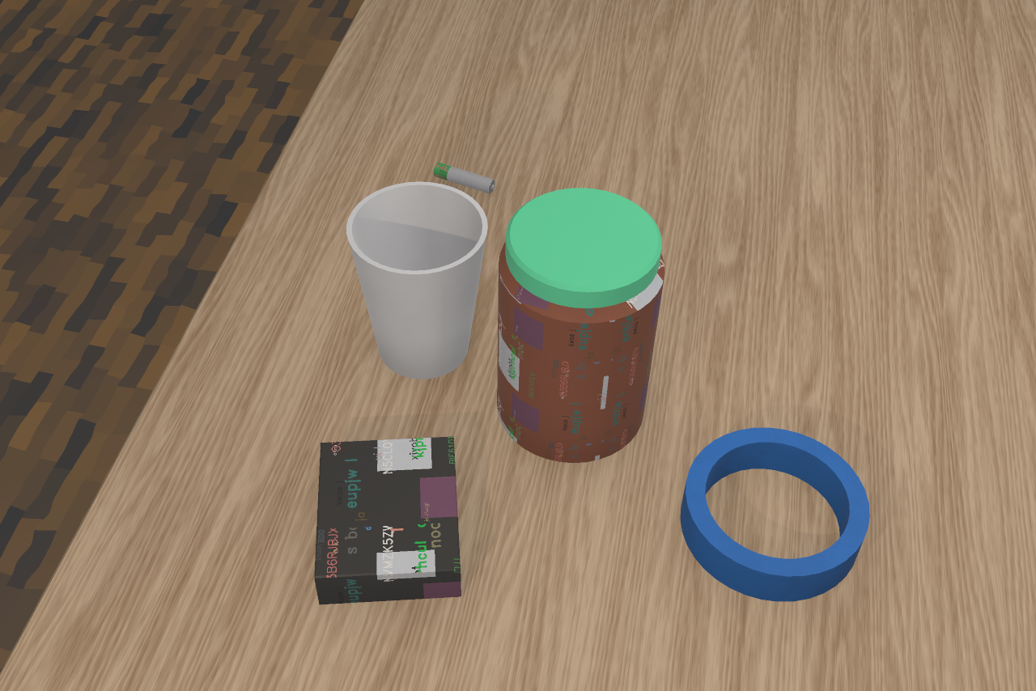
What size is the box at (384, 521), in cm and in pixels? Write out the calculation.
True size ≈ 8.9 cm
Edge pixels: (381, 440), (388, 600)
Apparent size = √((388 − 381)² + (600 − 440)²) = 160 px
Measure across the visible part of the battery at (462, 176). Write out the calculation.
True size ≈ 4.6 cm
Edge pixels: (434, 168), (494, 187)
Apparent size = √((494 − 434)² + (187 − 168)²) = 63 px
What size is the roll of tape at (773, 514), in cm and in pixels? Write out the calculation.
True size ≈ 9.5 cm
Edge pixels: (686, 479), (859, 549)
Apparent size = √((859 − 686)² + (549 − 479)²) = 187 px
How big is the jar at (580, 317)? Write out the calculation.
True size ≈ 15.3 cm
Edge pixels: (577, 462), (583, 188)
Apparent size = √((583 − 577)² + (462 − 188)²) = 274 px
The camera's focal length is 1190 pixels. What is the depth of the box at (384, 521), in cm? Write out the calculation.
Depth = focal length × true size / apparent size = 1190 × 8.9 / 160 = 66.2 cm
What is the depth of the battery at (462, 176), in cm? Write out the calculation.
Depth = focal length × true size / apparent size = 1190 × 4.6 / 63 = 86.9 cm
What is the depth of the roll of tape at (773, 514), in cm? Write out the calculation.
Depth = focal length × true size / apparent size = 1190 × 9.5 / 187 = 60.5 cm
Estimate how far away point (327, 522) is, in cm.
61.2
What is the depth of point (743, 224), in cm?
82.1
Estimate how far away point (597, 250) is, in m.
0.59
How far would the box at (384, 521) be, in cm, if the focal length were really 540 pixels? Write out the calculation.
Depth = focal length × true size / apparent size = 540 × 8.9 / 160 = 30.0 cm
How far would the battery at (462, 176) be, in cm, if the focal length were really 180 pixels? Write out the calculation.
Depth = focal length × true size / apparent size = 180 × 4.6 / 63 = 13.1 cm
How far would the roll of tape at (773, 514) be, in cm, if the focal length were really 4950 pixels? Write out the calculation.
Depth = focal length × true size / apparent size = 4950 × 9.5 / 187 = 251.5 cm
